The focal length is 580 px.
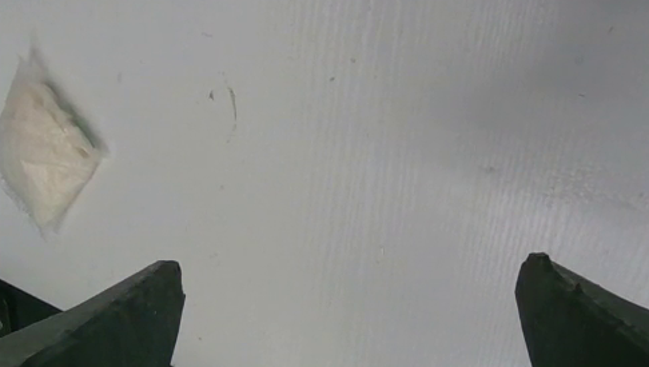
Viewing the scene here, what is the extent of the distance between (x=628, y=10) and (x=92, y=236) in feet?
1.321

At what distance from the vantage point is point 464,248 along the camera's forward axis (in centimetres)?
31.1

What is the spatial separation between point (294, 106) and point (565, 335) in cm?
24.4

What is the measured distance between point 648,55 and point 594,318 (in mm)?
186

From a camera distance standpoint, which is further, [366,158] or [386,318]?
[386,318]

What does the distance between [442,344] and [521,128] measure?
13.9 cm

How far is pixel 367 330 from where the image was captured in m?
0.361

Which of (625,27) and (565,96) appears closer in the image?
(625,27)

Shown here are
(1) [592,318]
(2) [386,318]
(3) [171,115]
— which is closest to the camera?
(1) [592,318]

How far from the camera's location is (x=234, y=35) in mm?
340

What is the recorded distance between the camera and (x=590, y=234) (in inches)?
10.83

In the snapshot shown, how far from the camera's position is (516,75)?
0.270 metres

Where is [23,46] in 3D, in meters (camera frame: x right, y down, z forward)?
(-0.220, -0.100, 0.429)

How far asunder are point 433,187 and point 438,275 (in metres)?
0.053

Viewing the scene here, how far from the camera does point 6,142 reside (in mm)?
474

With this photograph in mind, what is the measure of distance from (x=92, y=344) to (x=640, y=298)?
26.2 cm

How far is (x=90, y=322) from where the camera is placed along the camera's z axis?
10.1 cm

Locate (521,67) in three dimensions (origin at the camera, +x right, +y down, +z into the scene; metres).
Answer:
(0.092, -0.055, 0.268)

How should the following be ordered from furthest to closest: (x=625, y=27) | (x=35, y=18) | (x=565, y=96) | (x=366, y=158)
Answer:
1. (x=35, y=18)
2. (x=366, y=158)
3. (x=565, y=96)
4. (x=625, y=27)

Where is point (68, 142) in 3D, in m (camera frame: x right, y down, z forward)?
(-0.191, -0.031, 0.435)

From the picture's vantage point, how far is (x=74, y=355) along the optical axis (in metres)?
0.093

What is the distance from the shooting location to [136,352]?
11.9 centimetres

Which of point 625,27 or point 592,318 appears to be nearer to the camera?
point 592,318
